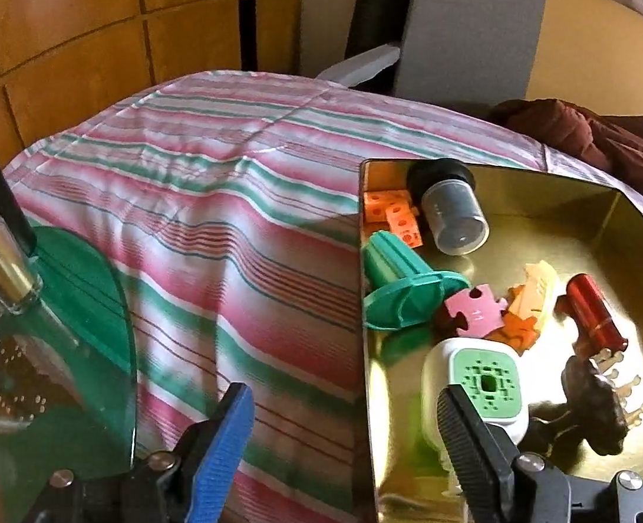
Q: The grey jar @ [449, 213] — depth?
A: Roughly 25 centimetres
Q: The chair @ [523, 28] — depth?
A: Roughly 73 centimetres
Q: The red tube @ [594, 317] — depth?
A: Roughly 21 centimetres
Q: The brown cloth @ [637, 151] — depth?
A: Roughly 39 centimetres
Q: Pixel [168, 370] — depth?
A: Roughly 20 centimetres
Q: Pixel [554, 455] — depth?
A: Roughly 16 centimetres
